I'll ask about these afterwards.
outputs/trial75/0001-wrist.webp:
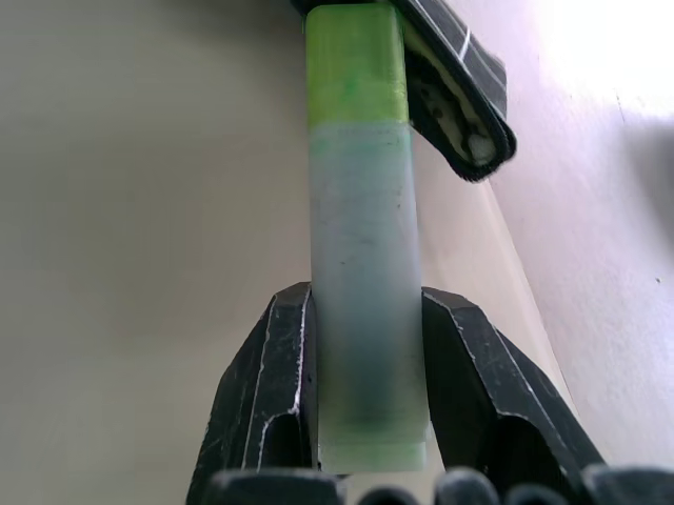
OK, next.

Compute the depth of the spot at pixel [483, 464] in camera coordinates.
2.5 inches or so.
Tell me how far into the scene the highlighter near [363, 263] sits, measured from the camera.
I'd estimate 3.3 inches.
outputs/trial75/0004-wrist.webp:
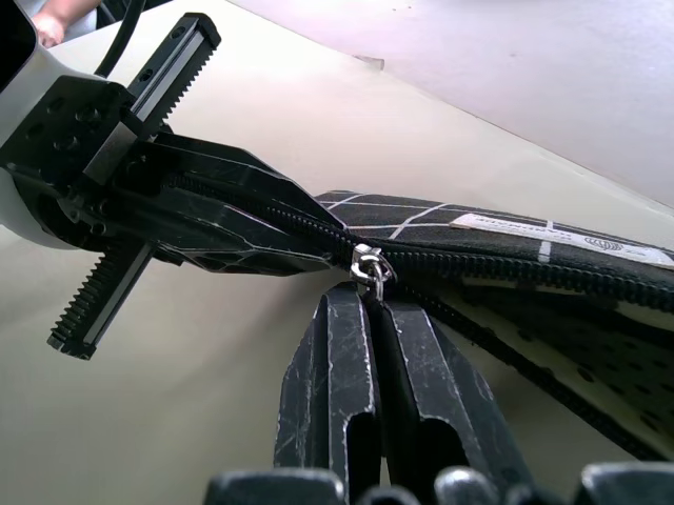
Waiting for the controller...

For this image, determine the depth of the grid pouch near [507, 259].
3.6 inches, roughly.
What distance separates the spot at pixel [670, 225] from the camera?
Roughly 7.4 inches from the viewpoint.
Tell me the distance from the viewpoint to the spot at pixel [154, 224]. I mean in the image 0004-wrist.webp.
Roughly 4.7 inches from the viewpoint.
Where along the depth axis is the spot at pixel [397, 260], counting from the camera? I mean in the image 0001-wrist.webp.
Somewhere near 3.4 inches.
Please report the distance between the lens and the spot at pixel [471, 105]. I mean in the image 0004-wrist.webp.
10.7 inches.
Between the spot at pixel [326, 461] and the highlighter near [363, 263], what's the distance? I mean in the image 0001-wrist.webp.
It comes to 1.6 inches.
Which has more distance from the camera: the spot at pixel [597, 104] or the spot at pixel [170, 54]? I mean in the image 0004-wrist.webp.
The spot at pixel [597, 104] is the more distant one.
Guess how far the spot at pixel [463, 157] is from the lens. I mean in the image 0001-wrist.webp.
It's roughly 5.7 inches from the lens.
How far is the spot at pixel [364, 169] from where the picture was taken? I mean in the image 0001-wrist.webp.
The camera is 3.5 inches from the spot at pixel [364, 169].
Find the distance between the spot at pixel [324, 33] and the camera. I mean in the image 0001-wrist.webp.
The camera is 3.7 inches from the spot at pixel [324, 33].
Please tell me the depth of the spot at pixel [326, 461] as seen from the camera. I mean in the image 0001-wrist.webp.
That's 3.3 inches.
